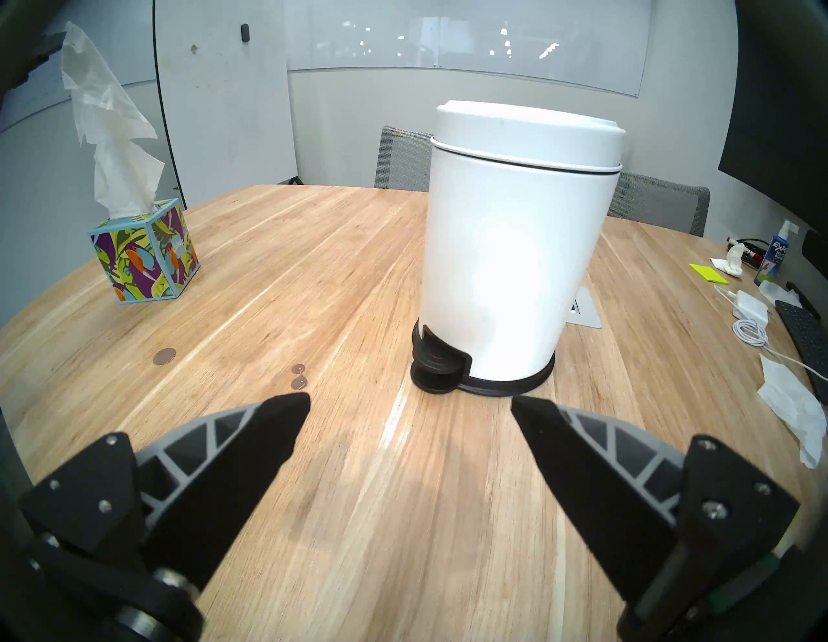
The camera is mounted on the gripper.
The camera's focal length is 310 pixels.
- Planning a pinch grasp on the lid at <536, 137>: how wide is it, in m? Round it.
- About 0.04 m across.
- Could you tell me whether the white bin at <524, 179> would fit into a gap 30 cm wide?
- Yes
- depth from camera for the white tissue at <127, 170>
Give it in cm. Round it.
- Approximately 38 cm.
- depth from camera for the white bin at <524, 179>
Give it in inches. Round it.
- The camera is 8 in from the white bin at <524, 179>.
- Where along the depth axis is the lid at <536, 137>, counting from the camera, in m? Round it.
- Its depth is about 0.19 m.
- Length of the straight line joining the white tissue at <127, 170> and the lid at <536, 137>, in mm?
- It's about 535 mm.
